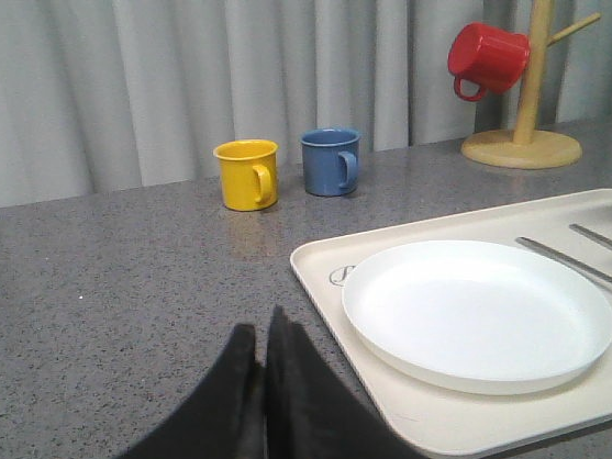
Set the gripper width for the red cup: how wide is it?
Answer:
It's about 0.089m across.
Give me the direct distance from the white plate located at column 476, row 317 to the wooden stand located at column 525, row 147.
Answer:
I get 0.419m.
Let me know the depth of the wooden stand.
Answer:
0.731m or so.
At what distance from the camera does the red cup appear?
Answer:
It's roughly 0.650m from the lens.
